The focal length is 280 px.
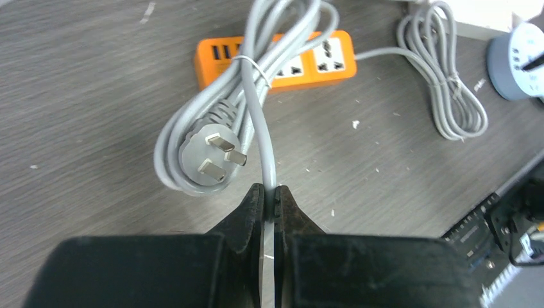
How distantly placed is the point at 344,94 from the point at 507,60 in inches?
10.52

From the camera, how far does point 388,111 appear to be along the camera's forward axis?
34.2 cm

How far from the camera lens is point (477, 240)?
1.298ft

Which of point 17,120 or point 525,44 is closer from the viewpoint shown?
point 17,120

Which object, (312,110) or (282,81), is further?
(312,110)

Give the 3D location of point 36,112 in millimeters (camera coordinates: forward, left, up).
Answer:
(215, 185, 34)

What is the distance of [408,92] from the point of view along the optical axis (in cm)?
35.4

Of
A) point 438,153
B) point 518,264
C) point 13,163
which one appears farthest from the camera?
point 518,264

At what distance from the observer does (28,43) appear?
0.702 ft

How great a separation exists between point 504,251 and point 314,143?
0.348 meters

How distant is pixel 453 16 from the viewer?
34.0 cm

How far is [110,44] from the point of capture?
0.769 feet

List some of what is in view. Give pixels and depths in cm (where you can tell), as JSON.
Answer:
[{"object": "grey cable", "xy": [260, 122]}, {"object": "orange socket strip", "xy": [334, 58], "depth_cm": 27.9}]

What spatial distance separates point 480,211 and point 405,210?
143mm

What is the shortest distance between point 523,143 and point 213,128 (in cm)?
52.5

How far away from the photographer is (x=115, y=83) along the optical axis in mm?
235

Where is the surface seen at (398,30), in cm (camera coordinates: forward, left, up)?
(34.8, -16.0, 15.9)

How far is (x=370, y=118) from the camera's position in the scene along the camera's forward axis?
33.2 centimetres
